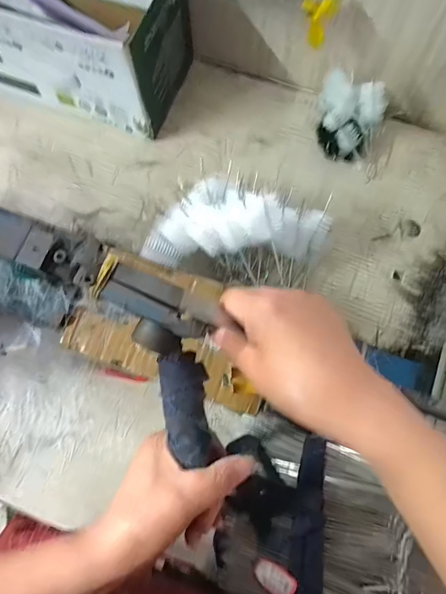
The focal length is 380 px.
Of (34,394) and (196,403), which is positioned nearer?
(196,403)

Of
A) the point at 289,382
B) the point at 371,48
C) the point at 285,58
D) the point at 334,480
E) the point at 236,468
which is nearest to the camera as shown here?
the point at 289,382

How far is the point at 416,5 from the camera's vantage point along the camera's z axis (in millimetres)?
390

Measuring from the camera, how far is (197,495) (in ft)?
0.864

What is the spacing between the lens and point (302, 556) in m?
0.327

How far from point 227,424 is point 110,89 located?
15.91 inches

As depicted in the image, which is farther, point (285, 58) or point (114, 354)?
point (285, 58)

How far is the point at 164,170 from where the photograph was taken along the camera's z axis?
1.621 feet

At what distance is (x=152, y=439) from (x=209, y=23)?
51.3 centimetres

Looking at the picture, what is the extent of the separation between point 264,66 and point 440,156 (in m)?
0.264

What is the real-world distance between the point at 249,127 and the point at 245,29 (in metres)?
0.121

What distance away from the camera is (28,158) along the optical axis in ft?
1.632

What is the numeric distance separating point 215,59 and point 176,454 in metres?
0.516

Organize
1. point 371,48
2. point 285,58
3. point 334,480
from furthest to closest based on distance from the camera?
point 285,58 > point 371,48 > point 334,480

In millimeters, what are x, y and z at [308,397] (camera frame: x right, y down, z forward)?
(48, 57, 212)

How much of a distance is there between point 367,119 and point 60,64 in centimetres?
35.9

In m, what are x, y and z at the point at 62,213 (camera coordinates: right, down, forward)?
(-0.204, -0.106, 0.478)

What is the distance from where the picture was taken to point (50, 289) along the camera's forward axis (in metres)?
0.395

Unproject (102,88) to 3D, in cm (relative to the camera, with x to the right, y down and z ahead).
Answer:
(-14.1, -24.4, 44.1)

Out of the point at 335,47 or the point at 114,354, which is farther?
the point at 335,47

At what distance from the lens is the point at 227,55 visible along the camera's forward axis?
520mm

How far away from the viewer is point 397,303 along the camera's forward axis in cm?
44.1

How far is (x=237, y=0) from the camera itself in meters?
0.446
